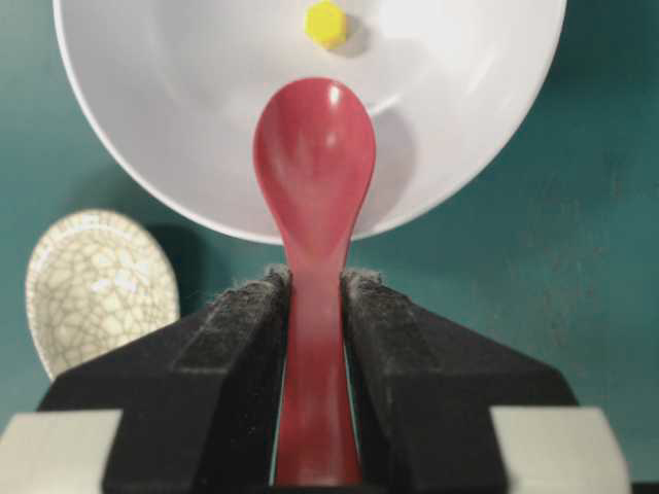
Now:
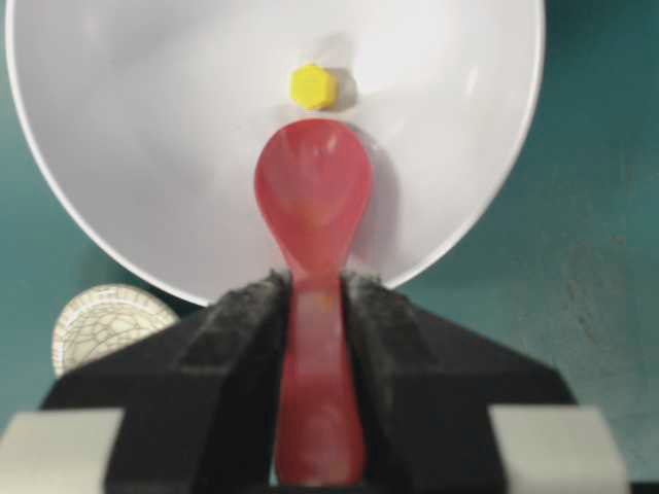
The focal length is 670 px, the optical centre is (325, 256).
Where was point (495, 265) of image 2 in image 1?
[481, 260]
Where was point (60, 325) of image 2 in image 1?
[42, 245]
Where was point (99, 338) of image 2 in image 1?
[77, 268]
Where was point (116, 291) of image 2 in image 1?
[108, 218]
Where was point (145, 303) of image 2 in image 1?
[135, 234]
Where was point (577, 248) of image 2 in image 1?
[559, 255]
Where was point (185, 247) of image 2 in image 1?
[195, 171]
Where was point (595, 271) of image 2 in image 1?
[574, 279]
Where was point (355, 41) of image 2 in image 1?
out of view
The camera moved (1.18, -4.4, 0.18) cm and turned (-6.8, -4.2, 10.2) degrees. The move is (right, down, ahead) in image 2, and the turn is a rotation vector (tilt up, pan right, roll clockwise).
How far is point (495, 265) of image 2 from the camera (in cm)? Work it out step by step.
Same point in image 1: (481, 260)
Lens distortion: small
With the camera's turn undone = (481, 260) rotated by (6.8, 4.2, -10.2) degrees = (526, 147)
Disparity in y = 147 - 265 = -118 px
Pixels from centre = 147 - 256 = -109 px
Depth = (focal length * move down - pixels from centre * move ahead) / disparity = (670 * (-4.4) - (-109) * 0.18) / (-118) = (-2948 - (-19.62)) / (-118) = -2928.38 / (-118) = 24.8 cm
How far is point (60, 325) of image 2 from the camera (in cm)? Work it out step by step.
Same point in image 1: (42, 245)
Lens distortion: small
With the camera's turn undone = (42, 245) rotated by (6.8, 4.2, -10.2) degrees = (92, 212)
Disparity in y = 212 - 325 = -113 px
Pixels from centre = 212 - 256 = -44 px
Depth = (focal length * move down - pixels from centre * move ahead) / disparity = (670 * (-4.4) - (-44) * 0.18) / (-113) = (-2948 - (-7.92)) / (-113) = -2940.08 / (-113) = 26.0 cm
